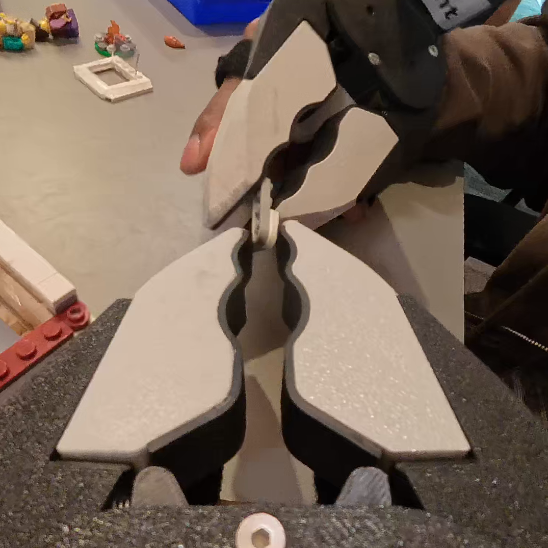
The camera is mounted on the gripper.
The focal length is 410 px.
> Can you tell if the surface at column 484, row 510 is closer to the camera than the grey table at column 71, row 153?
Yes.
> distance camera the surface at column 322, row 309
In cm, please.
9.2
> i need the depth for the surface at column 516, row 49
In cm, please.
30.0
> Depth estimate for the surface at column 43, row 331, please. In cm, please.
11.6
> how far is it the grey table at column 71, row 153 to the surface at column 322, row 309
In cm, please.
22.4
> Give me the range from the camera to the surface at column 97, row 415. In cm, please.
6.9
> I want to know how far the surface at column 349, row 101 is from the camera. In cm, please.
19.3
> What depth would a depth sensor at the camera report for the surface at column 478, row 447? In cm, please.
6.6
